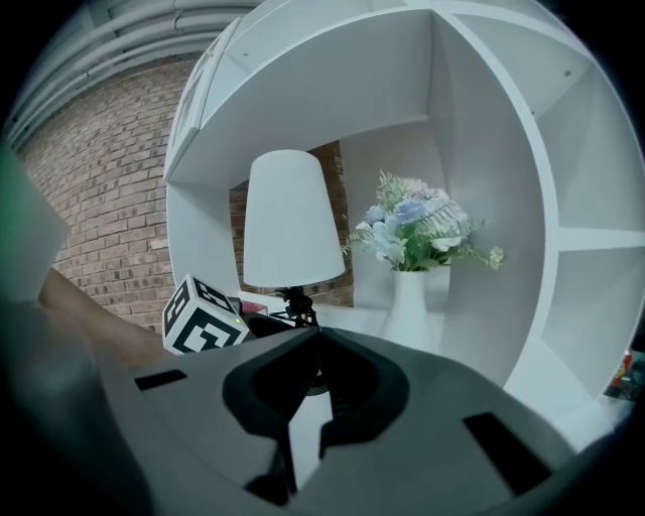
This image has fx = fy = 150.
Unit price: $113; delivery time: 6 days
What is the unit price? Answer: $113
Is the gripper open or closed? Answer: Mostly closed
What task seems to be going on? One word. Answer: Grasping
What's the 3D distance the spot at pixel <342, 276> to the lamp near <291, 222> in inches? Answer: 30.0 inches.
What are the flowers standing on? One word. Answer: Shelf
